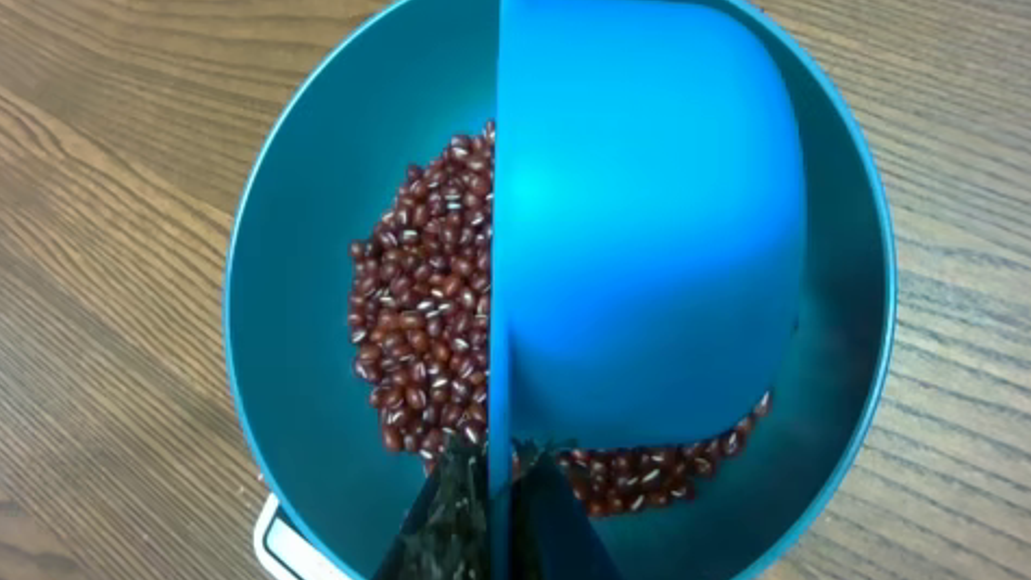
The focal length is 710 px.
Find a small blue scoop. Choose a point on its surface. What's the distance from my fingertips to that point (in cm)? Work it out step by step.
Where the fingertips would meet: at (513, 485), depth ≈ 9.5 cm
Small blue scoop: at (647, 194), depth ≈ 8.9 cm
Forward = object depth − fingertip depth = 8.9 − 9.5 = -0.6 cm
Right of the fingertips ≈ 1.7 cm
Down from the fingertips ≈ -3.9 cm
Total distance = √(forward² + right² + down²) = √((-0.6)² + 1.7² + (-3.9)²) = 4.3 cm
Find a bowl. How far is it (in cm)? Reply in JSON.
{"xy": [398, 90], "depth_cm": 21.8}
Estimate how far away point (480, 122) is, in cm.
23.9
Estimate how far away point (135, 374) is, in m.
0.32
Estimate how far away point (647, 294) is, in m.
0.09
